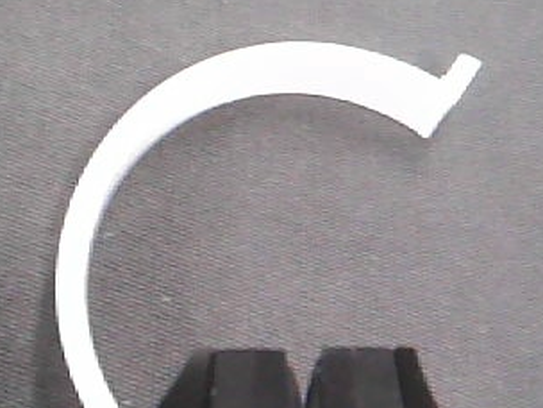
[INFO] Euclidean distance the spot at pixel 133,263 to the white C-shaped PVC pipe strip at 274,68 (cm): 8.5
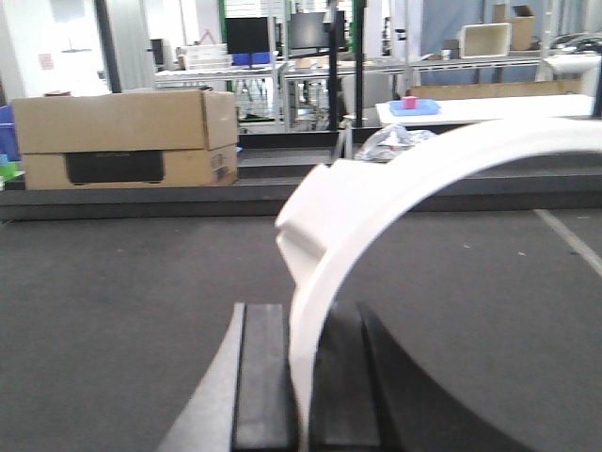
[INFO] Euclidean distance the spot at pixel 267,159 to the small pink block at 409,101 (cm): 83.0
